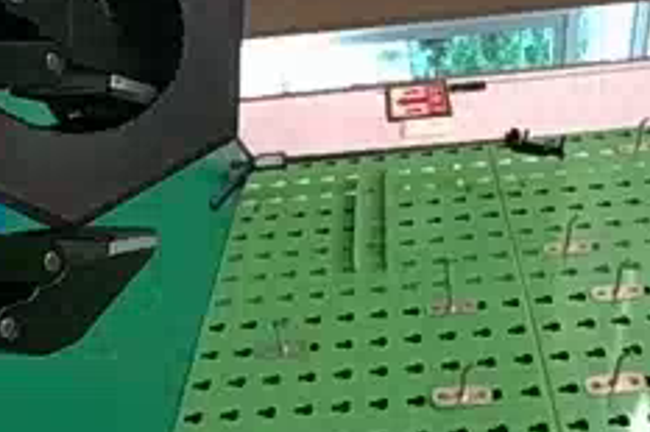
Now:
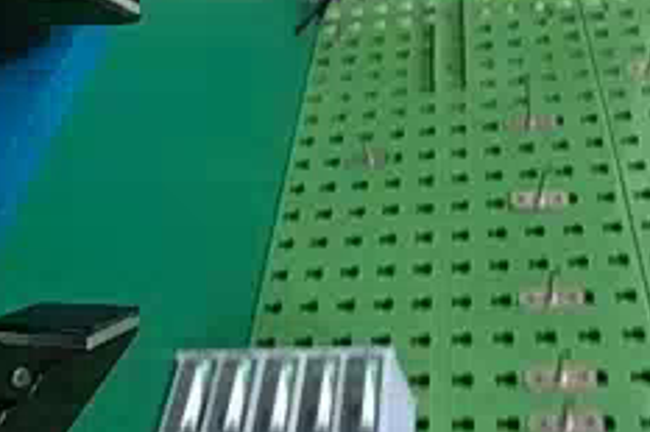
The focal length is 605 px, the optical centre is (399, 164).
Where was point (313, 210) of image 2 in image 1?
[218, 411]
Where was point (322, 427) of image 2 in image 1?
out of view
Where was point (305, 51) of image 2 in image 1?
[221, 227]
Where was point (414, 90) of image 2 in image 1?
[333, 270]
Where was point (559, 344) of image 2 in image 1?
out of view
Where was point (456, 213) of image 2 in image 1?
[373, 414]
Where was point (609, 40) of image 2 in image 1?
[526, 219]
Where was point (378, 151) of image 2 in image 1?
[292, 340]
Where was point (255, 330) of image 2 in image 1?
out of view
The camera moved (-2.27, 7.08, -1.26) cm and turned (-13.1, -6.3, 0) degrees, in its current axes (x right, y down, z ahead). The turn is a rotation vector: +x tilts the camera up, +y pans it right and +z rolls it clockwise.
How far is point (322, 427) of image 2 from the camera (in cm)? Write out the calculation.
Match in image 1: out of view, so can't triangulate
Depth by eye ≈ 52.9 cm
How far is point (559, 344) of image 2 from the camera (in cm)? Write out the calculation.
Match in image 1: out of view, so can't triangulate
Depth by eye ≈ 70.0 cm
